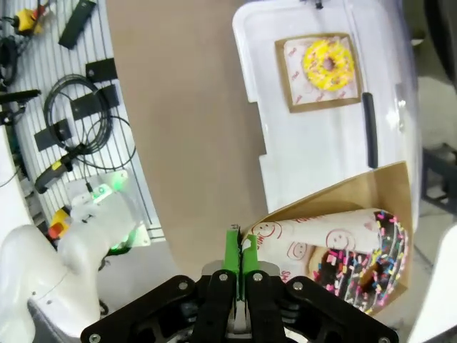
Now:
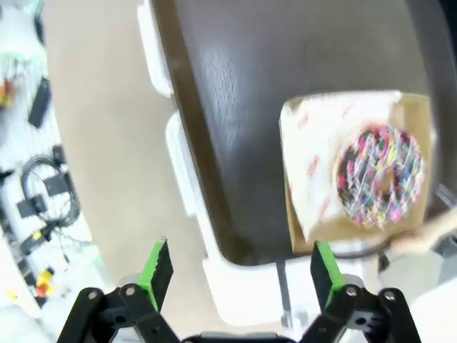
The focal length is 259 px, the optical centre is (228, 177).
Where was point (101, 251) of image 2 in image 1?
[142, 158]
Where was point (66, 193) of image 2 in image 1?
[96, 114]
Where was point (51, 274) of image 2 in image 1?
[67, 212]
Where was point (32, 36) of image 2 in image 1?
out of view
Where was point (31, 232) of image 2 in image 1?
[48, 164]
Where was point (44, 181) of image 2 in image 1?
[73, 102]
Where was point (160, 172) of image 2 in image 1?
[221, 65]
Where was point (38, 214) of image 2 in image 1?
[60, 142]
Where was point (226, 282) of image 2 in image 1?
[280, 187]
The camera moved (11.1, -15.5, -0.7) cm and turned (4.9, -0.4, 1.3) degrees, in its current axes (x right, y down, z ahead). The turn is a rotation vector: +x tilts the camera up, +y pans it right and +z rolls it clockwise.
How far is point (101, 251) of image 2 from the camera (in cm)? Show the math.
In image 1: (142, 158)
Lens distortion: too large to triangulate
Depth ≈ 51.7 cm
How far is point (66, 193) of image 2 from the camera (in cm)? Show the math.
In image 1: (96, 114)
Lens distortion: too large to triangulate
Depth ≈ 63.9 cm
